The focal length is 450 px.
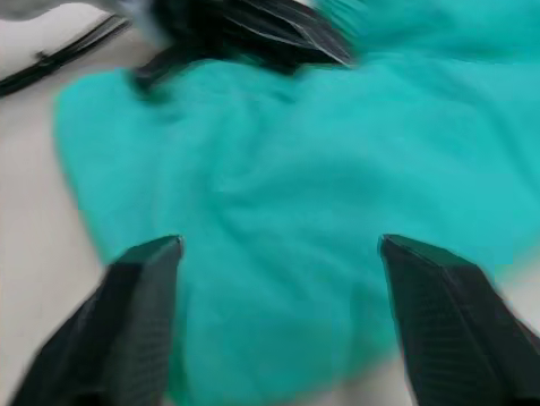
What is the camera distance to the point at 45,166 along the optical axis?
208mm

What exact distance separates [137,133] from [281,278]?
0.102 meters

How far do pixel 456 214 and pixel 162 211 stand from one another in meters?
0.092

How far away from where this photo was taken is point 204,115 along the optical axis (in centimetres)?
18.1

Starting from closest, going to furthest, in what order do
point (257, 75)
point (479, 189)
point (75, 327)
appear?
point (75, 327)
point (479, 189)
point (257, 75)

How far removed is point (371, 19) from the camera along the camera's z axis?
0.615 feet

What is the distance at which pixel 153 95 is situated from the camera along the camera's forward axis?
0.202 m

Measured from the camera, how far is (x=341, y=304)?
0.370 ft

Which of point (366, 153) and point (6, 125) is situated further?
point (6, 125)

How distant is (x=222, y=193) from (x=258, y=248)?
0.025 metres

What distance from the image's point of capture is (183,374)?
108 millimetres

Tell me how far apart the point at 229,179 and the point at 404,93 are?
0.237 feet

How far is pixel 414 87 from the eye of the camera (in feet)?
0.547

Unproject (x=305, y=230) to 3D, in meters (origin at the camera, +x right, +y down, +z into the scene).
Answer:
(0.010, 0.008, 0.127)

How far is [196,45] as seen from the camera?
202 millimetres

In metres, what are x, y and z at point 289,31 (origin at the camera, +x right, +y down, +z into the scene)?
(0.008, -0.070, 0.185)

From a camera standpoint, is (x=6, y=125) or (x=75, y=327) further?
(x=6, y=125)

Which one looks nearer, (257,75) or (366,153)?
(366,153)

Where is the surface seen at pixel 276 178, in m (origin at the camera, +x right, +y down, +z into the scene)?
(0.002, -0.007, 0.138)

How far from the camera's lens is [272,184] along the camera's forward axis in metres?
0.138

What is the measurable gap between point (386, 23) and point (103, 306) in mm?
164

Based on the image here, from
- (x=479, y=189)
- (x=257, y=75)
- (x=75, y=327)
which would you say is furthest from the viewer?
(x=257, y=75)

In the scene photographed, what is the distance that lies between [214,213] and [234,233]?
11mm
